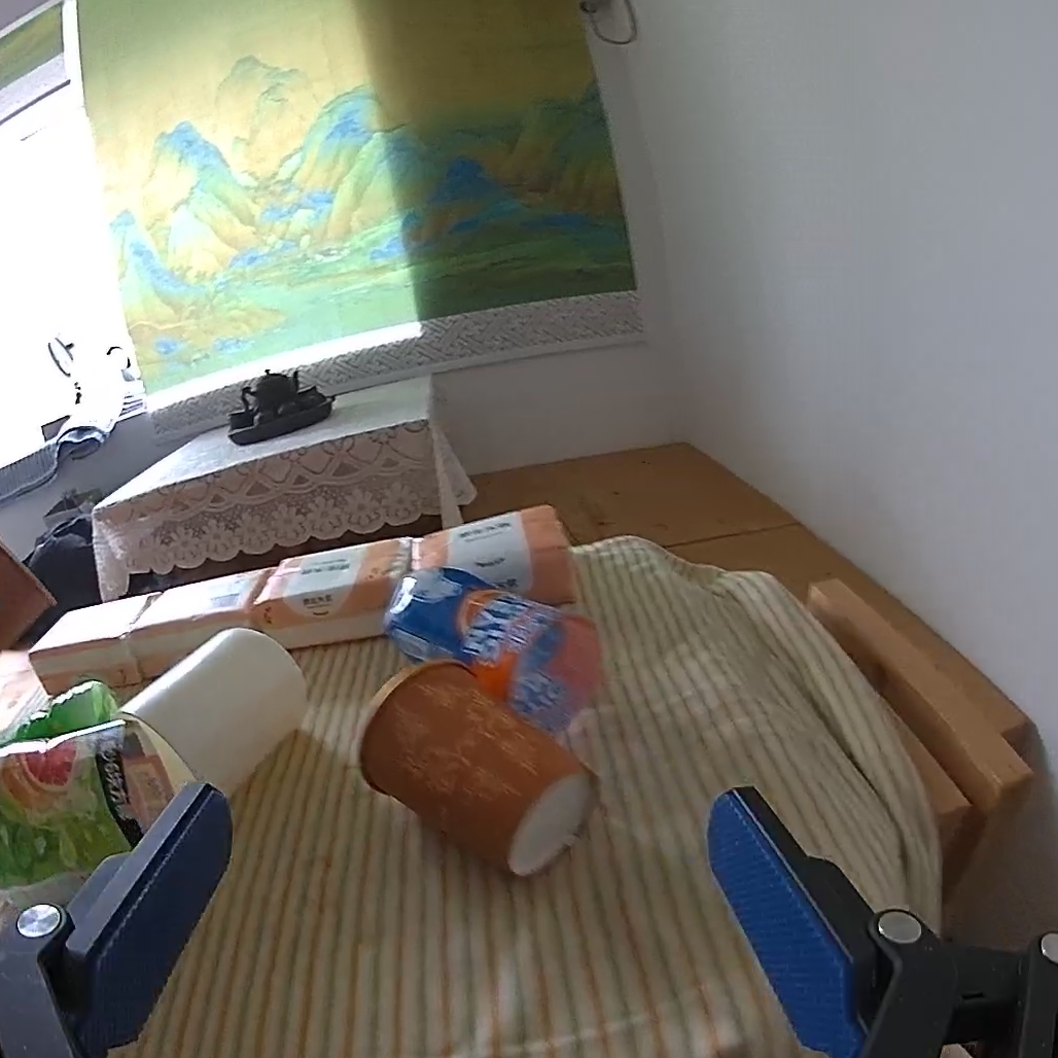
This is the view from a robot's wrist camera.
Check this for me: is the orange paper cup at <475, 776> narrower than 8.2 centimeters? Yes
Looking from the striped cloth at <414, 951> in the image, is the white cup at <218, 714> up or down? Up
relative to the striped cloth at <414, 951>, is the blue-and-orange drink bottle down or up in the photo Up
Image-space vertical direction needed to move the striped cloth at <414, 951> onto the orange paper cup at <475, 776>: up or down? Up
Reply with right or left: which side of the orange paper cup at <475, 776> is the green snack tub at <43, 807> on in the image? Left
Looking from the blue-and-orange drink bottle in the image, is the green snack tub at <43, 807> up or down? Down
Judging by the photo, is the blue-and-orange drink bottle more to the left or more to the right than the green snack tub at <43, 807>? Right
